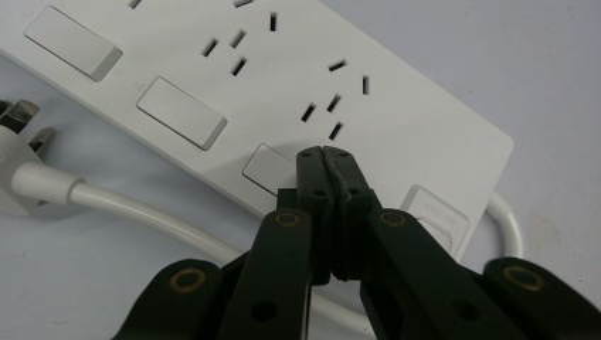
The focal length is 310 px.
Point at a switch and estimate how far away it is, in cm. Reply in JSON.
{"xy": [267, 169], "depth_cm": 11.3}
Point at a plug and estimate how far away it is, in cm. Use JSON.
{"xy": [20, 142], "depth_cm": 9.9}
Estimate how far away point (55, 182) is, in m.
0.101
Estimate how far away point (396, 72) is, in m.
0.128
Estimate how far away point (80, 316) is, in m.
0.119
